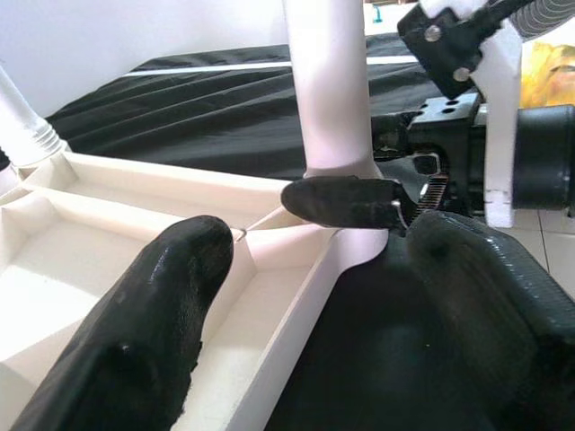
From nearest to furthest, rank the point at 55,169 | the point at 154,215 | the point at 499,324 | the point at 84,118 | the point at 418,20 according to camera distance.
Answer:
the point at 499,324, the point at 418,20, the point at 154,215, the point at 55,169, the point at 84,118

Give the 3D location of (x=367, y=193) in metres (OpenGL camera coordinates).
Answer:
(0.033, 0.009, -0.165)

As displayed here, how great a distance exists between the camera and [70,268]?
285 millimetres

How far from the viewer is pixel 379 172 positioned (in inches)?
8.44

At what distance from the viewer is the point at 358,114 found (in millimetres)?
191

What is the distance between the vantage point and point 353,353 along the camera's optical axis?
204 millimetres

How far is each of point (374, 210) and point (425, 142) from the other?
40 mm

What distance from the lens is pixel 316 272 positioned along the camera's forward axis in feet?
0.657

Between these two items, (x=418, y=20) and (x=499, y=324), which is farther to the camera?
(x=418, y=20)

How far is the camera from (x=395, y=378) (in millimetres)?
189

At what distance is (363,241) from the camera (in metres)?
0.237

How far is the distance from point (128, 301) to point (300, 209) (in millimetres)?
133

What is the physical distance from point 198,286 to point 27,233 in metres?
0.332

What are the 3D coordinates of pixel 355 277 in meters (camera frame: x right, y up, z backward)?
(0.040, -0.041, -0.242)

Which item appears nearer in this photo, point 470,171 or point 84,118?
point 470,171

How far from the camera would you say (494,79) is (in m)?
0.137

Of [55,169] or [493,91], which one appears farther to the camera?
[55,169]

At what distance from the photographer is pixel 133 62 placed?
0.877 metres

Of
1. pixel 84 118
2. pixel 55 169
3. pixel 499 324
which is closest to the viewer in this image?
pixel 499 324

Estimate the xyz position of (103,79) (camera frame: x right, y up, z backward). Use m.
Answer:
(-0.435, 0.308, -0.828)

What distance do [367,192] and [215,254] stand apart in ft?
0.314

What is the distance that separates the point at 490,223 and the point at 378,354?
92 millimetres

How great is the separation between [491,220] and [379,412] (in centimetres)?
10.6
